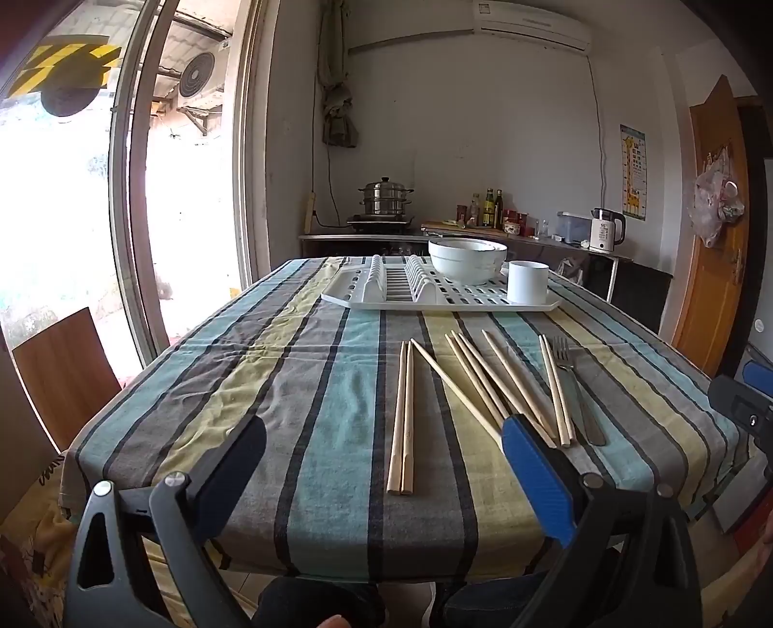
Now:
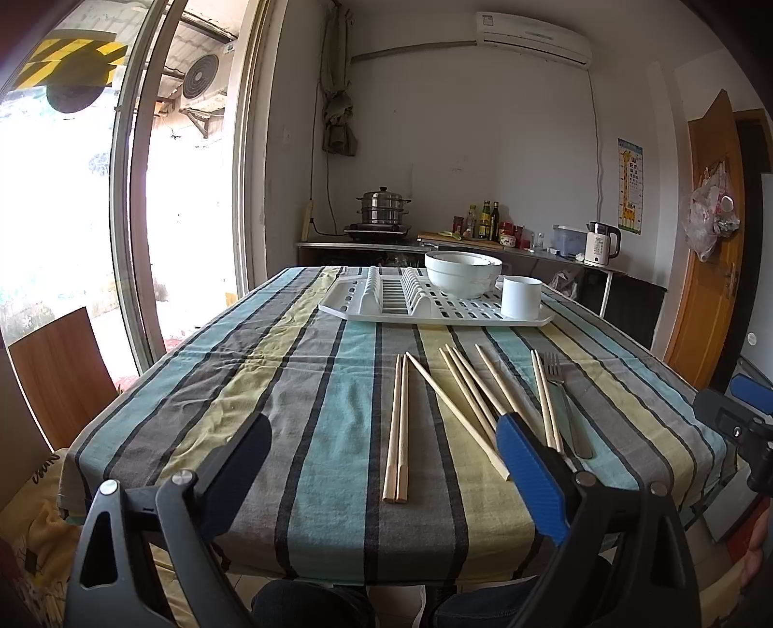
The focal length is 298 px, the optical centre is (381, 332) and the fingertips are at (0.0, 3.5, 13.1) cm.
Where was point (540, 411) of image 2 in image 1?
[550, 397]
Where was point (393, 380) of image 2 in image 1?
[398, 367]
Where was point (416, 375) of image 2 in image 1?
[422, 362]
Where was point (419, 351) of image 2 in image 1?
[424, 338]
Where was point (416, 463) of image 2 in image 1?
[422, 452]
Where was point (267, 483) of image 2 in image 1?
[267, 476]
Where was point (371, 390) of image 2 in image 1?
[375, 378]
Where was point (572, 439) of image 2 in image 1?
[584, 426]
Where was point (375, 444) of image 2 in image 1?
[379, 433]
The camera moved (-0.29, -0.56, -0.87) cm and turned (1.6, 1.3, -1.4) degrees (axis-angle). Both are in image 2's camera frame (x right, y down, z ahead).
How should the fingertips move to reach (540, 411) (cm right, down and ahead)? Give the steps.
In image 1: (550, 397)
Lens distortion: too large to triangulate
Estimated depth ≈ 24.0 cm
Right of the camera ≈ 14.6 cm
Down from the camera ≈ 7.3 cm
From the fingertips = (right, down, depth) − fingertips = (14.6, 7.3, 24.0) − (0.0, 3.5, 13.1) = (14.6, 3.8, 10.9) cm
Is that point where the fingertips would close? no
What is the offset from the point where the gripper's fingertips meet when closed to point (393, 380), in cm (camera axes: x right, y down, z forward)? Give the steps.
In image 1: (398, 367)
Lens distortion: small
Without the rotation = (398, 367) rotated by (-1.6, -1.3, 1.4) degrees = (390, 376)
Parallax in y = 376 − 380 = -4 px, too small to triangulate
Estimated depth ≈ 29.0 cm
Right of the camera = (x − centre x) × depth / focal length = (393 − 381) × 29.0 / 298 = 1.2 cm
Down from the camera = (y − centre y) × depth / focal length = (380 − 332) × 29.0 / 298 = 4.7 cm
From the fingertips = (right, down, depth) − fingertips = (1.2, 4.7, 29.0) − (0.0, 3.5, 13.1) = (1.2, 1.2, 15.9) cm
Is that point where the fingertips would close? no
